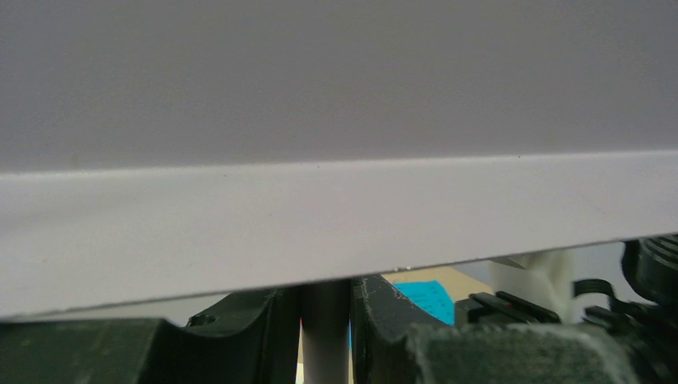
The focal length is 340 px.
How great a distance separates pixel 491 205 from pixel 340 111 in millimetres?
41

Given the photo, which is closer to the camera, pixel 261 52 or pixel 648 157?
pixel 261 52

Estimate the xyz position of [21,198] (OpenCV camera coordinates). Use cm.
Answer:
(-6.0, 0.1, 6.3)

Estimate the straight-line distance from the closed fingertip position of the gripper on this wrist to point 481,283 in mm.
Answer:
744

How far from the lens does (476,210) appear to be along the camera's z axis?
0.075m

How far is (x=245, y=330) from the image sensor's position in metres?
0.062

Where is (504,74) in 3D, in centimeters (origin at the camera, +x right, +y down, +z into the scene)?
(4.1, -3.1, 8.8)

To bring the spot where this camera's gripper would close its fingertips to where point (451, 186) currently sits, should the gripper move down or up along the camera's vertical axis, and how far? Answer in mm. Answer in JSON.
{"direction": "up", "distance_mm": 26}

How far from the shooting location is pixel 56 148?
0.068 meters

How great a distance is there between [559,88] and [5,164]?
129 mm

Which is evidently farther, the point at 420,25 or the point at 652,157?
the point at 652,157

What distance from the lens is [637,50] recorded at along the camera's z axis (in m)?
0.094

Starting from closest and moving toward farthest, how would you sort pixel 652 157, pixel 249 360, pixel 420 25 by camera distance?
pixel 249 360
pixel 420 25
pixel 652 157

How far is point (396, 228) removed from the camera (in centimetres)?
6.8

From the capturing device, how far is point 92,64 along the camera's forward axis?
0.066m

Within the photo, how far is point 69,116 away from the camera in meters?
0.068

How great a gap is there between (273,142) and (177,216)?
0.026 m

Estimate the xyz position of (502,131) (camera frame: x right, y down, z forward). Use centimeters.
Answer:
(4.2, -1.7, 9.2)

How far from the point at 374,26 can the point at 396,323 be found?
0.065 m

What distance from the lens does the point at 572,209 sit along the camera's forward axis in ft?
0.260

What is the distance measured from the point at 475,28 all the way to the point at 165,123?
2.95 inches

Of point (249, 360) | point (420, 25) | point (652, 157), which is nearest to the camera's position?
point (249, 360)

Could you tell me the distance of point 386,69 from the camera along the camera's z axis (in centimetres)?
8.1

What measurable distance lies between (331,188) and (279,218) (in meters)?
0.015

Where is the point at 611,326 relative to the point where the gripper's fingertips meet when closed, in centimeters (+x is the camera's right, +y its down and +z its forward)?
(15.7, 4.9, 4.2)

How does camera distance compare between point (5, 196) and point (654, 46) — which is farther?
point (654, 46)

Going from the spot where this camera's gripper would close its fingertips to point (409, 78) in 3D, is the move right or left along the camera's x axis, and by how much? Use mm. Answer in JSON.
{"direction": "right", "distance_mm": 24}
